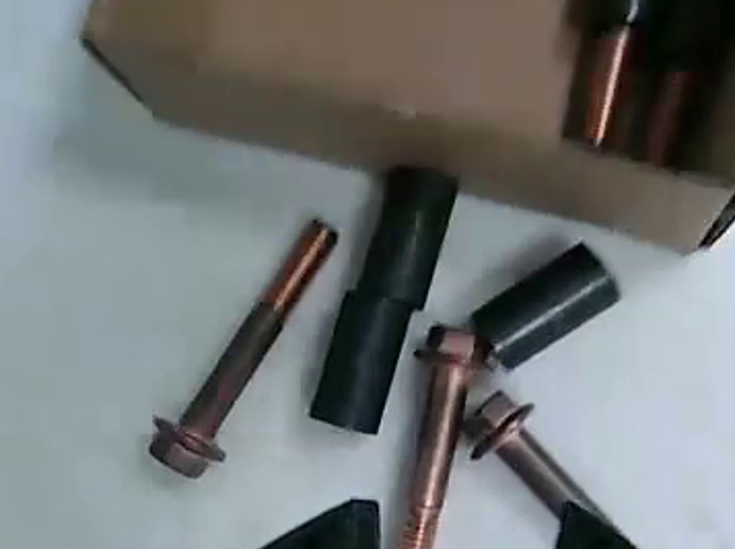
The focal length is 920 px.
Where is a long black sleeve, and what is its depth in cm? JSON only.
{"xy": [377, 309], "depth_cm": 21.9}
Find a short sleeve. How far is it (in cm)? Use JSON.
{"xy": [552, 305], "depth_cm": 21.3}
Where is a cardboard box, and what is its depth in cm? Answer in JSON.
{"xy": [377, 33], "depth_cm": 24.0}
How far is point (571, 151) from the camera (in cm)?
18.7
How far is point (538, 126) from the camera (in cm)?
23.2
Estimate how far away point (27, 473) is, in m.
0.238
